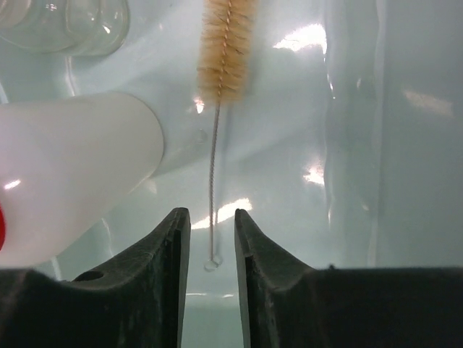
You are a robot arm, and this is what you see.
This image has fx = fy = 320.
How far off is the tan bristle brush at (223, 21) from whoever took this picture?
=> 17 cm
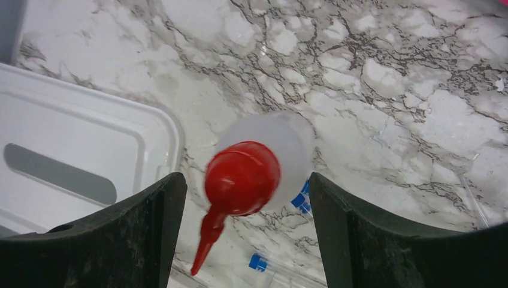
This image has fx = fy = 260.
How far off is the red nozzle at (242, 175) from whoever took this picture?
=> 12 cm
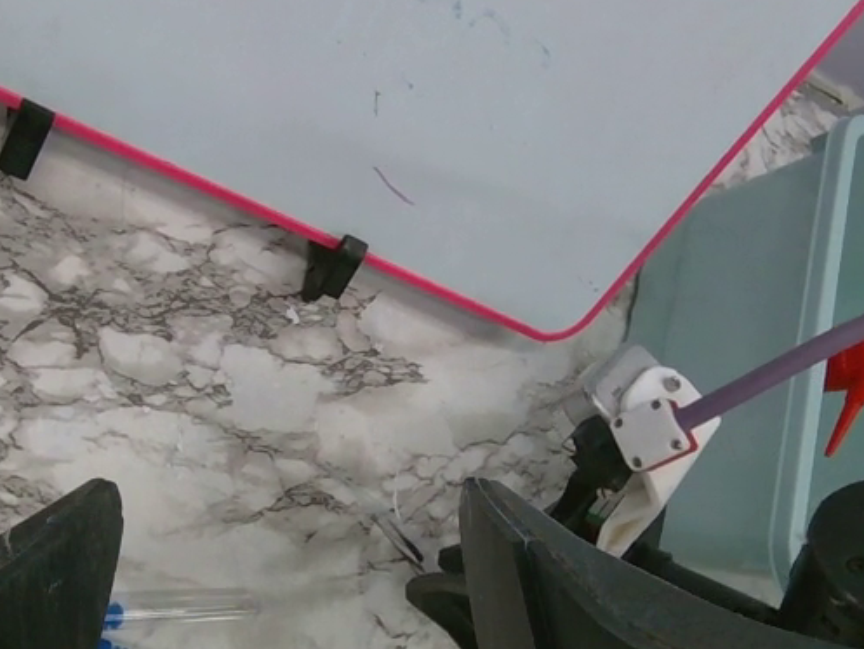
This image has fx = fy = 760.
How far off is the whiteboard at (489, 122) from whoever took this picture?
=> 34 cm
